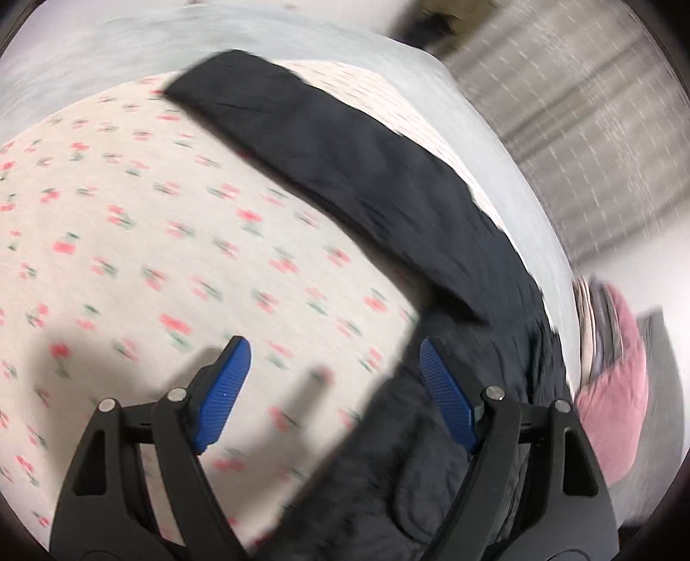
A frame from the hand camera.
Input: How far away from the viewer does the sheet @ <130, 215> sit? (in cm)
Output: The depth is 10.9 cm.
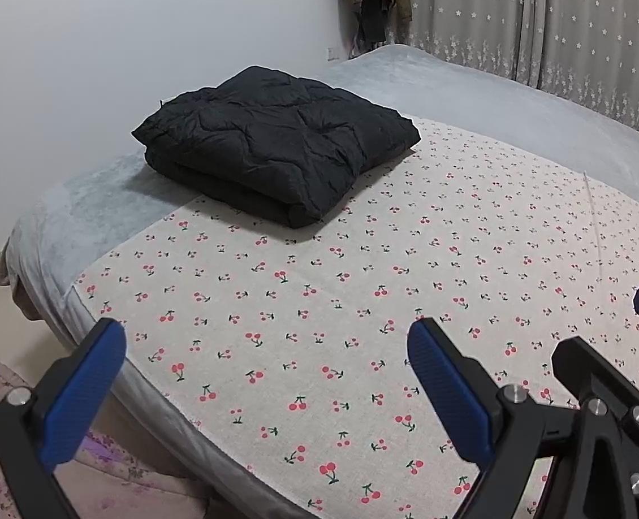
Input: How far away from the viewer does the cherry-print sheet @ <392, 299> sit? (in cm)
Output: The depth is 31.4 cm.
